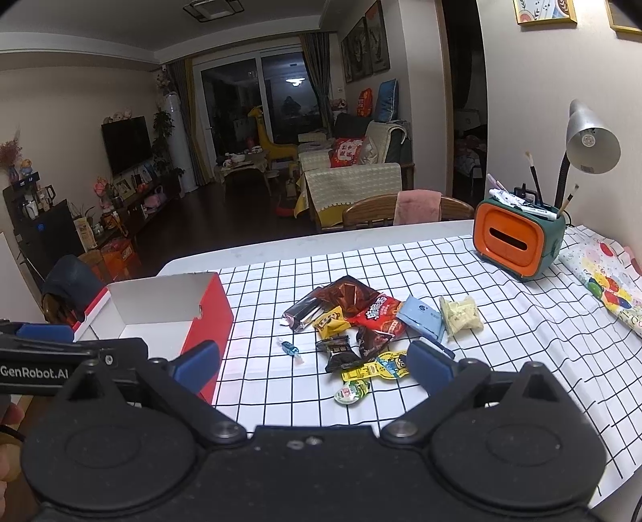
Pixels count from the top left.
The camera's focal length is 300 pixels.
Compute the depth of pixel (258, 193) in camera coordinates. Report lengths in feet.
About 12.2ft.
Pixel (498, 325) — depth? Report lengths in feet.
About 1.5ft.
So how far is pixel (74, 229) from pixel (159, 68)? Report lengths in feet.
About 11.4ft.
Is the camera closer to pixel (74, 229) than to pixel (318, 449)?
No.
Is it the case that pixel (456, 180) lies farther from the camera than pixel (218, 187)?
No.
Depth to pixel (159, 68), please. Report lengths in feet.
About 11.6ft.
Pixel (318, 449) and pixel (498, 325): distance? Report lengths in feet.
About 1.7ft.
